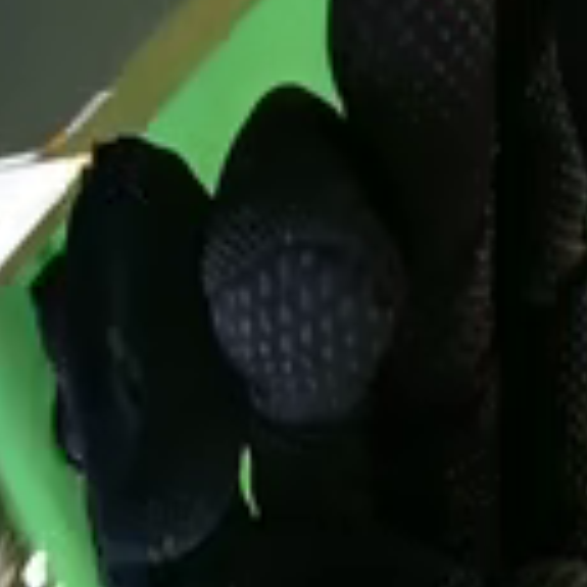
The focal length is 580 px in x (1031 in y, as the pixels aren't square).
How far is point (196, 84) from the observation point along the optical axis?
51.75 inches

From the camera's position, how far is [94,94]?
13.70 inches

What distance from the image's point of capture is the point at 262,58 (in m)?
1.299

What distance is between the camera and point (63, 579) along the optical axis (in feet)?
4.779

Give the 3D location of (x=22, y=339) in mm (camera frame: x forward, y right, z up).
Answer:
(1412, -587, -52)

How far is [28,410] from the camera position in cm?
142.4

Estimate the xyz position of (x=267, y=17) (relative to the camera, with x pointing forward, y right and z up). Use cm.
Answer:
(129.0, -5.4, 34.6)

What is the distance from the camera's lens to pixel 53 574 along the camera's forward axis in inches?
57.32

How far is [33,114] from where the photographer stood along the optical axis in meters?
0.304

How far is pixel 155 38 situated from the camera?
35.3 centimetres

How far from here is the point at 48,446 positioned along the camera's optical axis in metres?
1.433

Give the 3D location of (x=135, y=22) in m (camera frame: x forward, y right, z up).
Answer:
(0.315, -0.081, 0.080)
